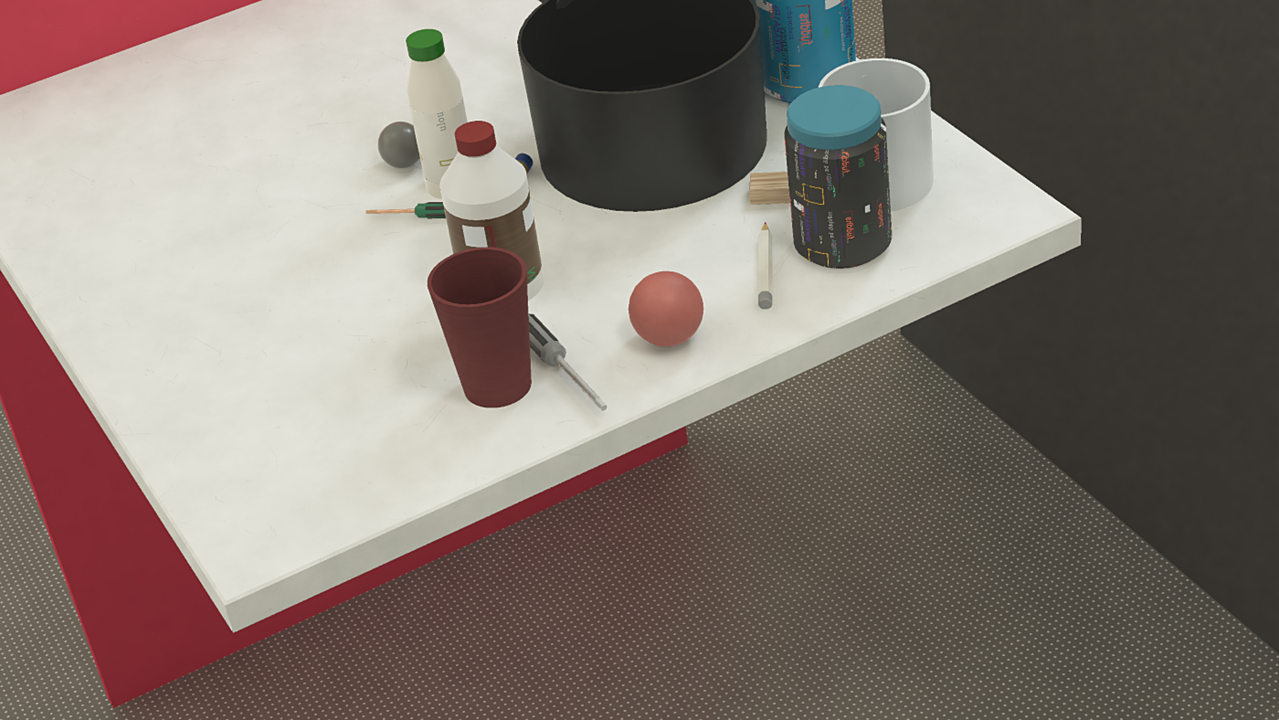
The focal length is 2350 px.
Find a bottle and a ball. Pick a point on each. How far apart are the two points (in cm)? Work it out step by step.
Bottle: at (490, 200), depth ≈ 177.5 cm
Ball: at (398, 144), depth ≈ 198.5 cm
Gap in the image plane ≈ 10.9 cm
Depth gap = 198.5 - 177.5 = 21.0 cm
Straight-line distance = √(gap in the image plane² + depth gap²) = √(10.9² + 21.0²) = 23.7 cm
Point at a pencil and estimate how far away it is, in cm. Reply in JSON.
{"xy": [765, 268], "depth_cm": 182.3}
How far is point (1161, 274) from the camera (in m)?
2.41
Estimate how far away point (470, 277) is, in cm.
173.4
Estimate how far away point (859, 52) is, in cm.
355.1
